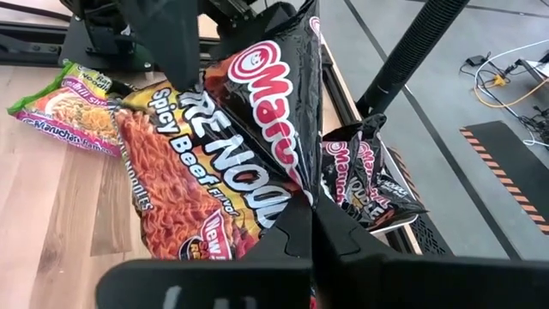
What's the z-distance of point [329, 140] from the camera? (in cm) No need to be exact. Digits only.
33
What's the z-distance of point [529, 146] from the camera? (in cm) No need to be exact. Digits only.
202
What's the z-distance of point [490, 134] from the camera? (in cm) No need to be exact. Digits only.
200
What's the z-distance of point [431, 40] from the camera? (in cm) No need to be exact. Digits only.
115
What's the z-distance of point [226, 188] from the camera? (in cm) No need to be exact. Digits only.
12
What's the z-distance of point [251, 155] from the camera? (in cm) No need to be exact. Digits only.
12
